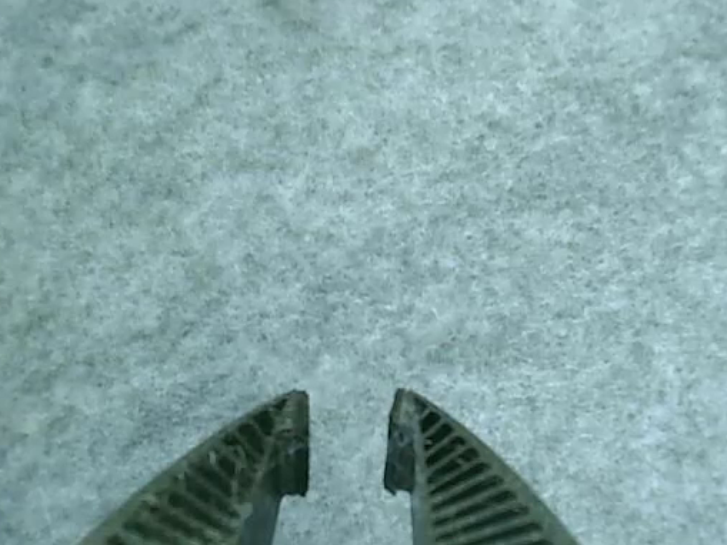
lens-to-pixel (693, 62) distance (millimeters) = 173
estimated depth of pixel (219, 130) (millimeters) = 162
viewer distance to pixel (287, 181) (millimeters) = 159
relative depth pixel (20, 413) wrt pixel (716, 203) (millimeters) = -22
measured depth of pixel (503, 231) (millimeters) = 159
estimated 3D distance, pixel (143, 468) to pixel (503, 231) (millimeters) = 100
